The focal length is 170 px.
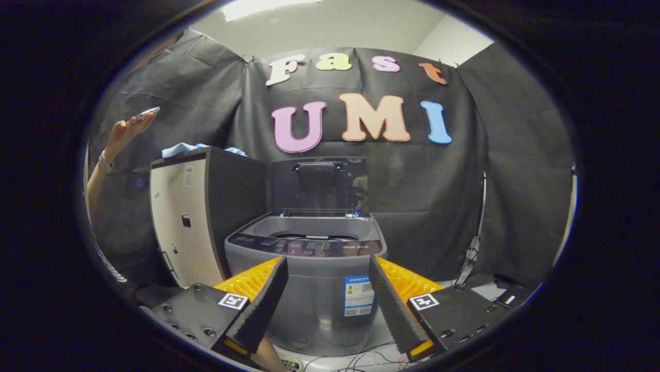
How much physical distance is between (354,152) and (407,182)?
0.954 ft

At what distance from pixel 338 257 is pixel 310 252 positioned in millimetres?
58

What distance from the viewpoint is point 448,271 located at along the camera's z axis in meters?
0.743

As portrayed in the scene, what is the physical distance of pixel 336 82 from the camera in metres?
0.718

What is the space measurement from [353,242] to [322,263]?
0.316 ft

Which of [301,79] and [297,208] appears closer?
[297,208]

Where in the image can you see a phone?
(147, 112)

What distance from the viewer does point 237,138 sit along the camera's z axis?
31.24 inches

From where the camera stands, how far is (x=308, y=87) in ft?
2.405

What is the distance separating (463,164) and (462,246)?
53.2cm

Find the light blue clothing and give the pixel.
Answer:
[184, 149]

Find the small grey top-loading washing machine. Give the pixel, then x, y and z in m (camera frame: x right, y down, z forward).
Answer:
[314, 279], at (-0.038, 0.196, 0.293)

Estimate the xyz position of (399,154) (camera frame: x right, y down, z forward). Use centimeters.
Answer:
(30.3, -20.2, 72.7)

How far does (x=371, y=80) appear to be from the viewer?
70.0 cm

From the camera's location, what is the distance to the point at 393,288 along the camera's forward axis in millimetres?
86

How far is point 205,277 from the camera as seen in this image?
32.9cm

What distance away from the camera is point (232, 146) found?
2.601 feet

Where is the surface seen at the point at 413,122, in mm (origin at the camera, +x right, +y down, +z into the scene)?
(388, -393, 698)

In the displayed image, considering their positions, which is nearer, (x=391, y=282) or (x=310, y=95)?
(x=391, y=282)
